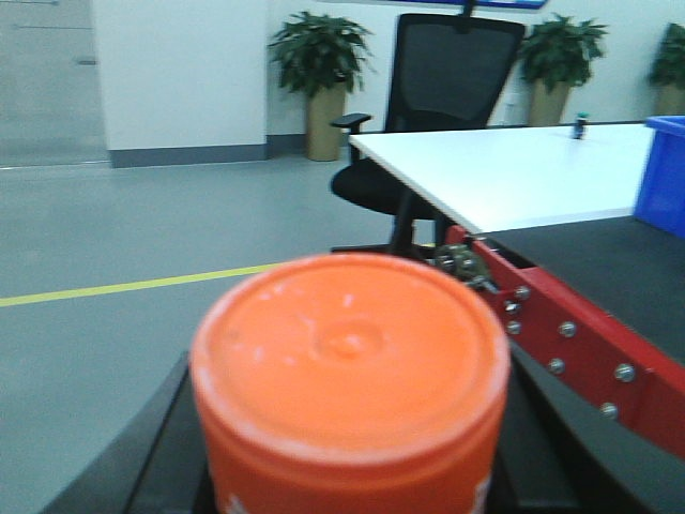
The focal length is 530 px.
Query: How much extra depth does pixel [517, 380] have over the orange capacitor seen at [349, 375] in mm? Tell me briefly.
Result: Approximately 34mm.
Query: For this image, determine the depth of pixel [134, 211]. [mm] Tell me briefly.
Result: Depth: 3034mm.
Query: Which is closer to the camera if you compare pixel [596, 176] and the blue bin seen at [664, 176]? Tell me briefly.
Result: The blue bin seen at [664, 176] is closest.
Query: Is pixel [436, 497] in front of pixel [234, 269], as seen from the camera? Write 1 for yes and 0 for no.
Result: 1
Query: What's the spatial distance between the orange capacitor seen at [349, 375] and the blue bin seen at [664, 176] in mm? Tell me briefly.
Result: Estimated: 983mm.
